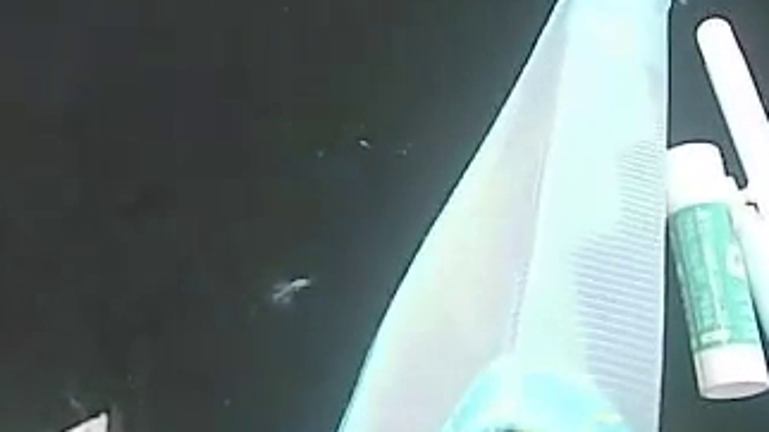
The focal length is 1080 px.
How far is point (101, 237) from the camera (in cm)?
32.8
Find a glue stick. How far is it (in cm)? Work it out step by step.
Position in the image: (708, 251)
Endpoints: (689, 143), (736, 396)
Span in pixels = sqrt((736 - 689)^2 + (396 - 143)^2) = 257 px
Real span ≈ 7.5 cm
Depth = focal length * real span / span in pixels = 1080 * 7.5 / 257 = 31.5 cm
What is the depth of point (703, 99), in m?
0.336
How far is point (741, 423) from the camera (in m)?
0.297
